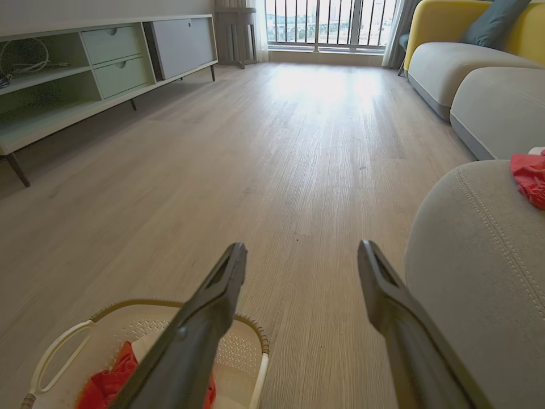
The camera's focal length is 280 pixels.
If I drew a straight line from the spot at (188, 215) to the spot at (1, 65), how long would it be, in cm? approx. 103.7 cm
Tell me the distance from the camera to the spot at (188, 215). Answer in cm. approx. 94.4 cm
Please tell me whether the spot at (22, 76) or the spot at (440, 84) is farther from the camera. the spot at (440, 84)
Which one is more in the foreground, the spot at (300, 103) or the spot at (73, 208)? the spot at (73, 208)
What depth does the camera see the spot at (515, 197) at, in cm? approx. 33.2 cm
depth from camera for the spot at (1, 65)
Answer in cm. approx. 117.2 cm
I need the actual distance from the spot at (515, 197) to the spot at (22, 76), not the on-screen one. Answer in cm. approx. 160.0 cm
